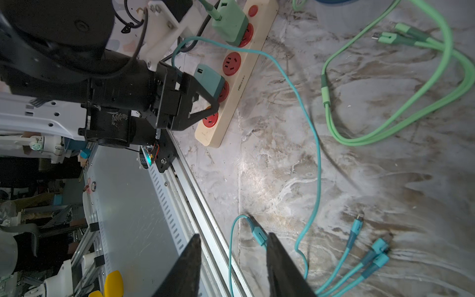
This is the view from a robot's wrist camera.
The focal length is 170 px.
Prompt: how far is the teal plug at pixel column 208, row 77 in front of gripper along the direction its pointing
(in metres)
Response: 0.207 m

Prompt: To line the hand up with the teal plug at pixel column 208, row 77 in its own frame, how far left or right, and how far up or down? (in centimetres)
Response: 4.1 cm left / 6.3 cm up

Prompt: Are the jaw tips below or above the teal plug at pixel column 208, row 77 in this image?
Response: below

